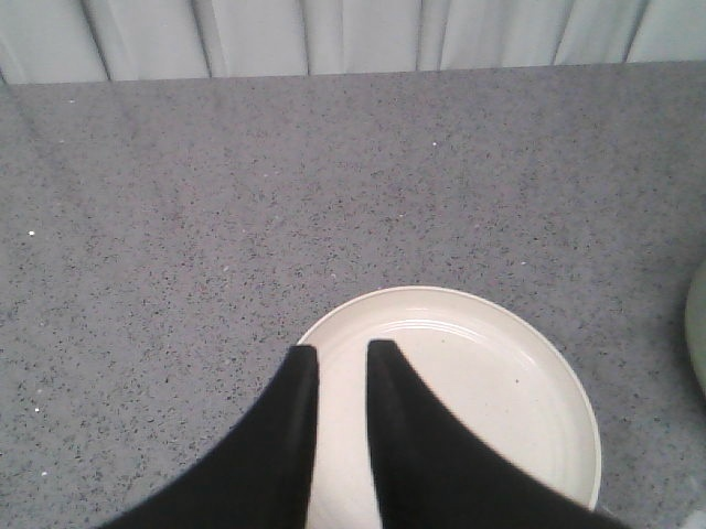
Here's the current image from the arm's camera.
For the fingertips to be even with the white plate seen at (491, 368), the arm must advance 21.3 cm.
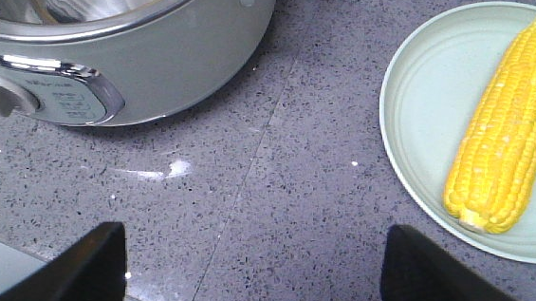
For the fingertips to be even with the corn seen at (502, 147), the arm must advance 18.5 cm.
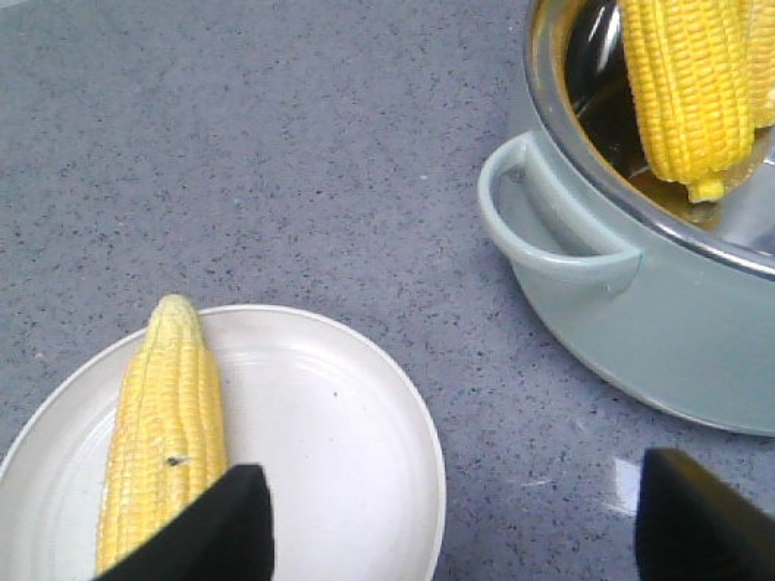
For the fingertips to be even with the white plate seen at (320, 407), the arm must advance 21.6 cm.
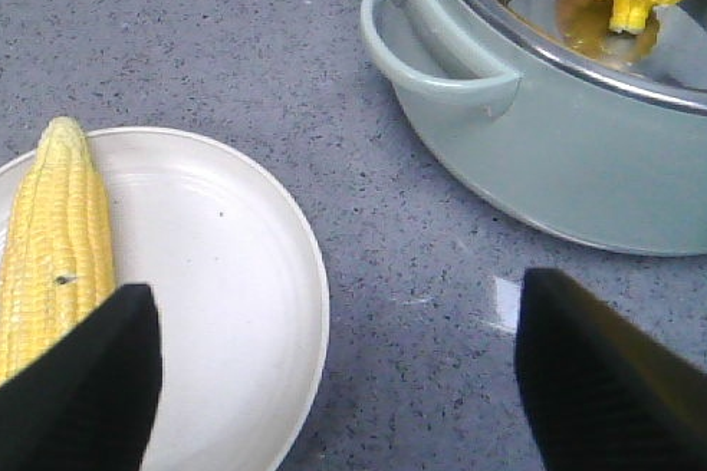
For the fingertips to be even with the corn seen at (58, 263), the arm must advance 16.2 cm.
